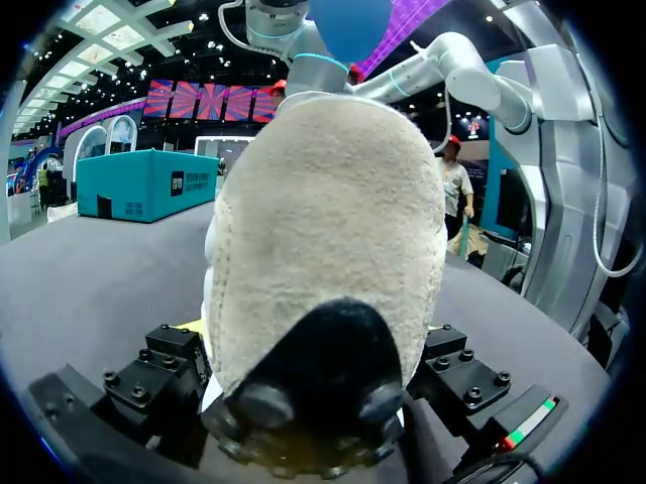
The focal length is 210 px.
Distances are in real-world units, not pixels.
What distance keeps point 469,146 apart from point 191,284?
178.82 inches

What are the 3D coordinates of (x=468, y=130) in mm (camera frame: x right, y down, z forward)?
(3241, -2358, 3204)

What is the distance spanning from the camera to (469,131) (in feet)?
10.441

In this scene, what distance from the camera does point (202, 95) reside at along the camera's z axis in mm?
3701

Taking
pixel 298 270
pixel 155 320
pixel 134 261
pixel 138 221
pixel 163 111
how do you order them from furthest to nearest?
1. pixel 163 111
2. pixel 138 221
3. pixel 134 261
4. pixel 155 320
5. pixel 298 270

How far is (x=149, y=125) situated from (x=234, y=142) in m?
2.431

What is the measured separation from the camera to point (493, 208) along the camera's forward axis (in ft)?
6.129

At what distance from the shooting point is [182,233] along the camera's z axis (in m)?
0.300

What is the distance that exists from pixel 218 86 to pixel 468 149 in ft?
18.687

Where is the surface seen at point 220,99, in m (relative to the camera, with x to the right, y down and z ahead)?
(-2.287, -3.412, 3.907)

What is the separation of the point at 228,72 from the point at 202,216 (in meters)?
5.554

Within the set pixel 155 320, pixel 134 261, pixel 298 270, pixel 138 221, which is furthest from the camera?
pixel 138 221

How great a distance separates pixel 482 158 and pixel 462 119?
1.434 meters

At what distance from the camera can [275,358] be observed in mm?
42

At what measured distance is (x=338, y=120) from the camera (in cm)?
4.5

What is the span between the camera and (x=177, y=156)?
36.7 cm

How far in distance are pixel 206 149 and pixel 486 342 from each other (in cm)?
532.4

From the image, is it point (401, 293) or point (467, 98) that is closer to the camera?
point (401, 293)

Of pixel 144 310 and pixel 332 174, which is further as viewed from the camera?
pixel 144 310

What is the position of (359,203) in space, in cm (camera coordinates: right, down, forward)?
(1.0, -0.9, 4.6)

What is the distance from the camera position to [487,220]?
1.975m

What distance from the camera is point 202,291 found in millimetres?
165

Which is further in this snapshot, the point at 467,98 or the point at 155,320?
the point at 467,98
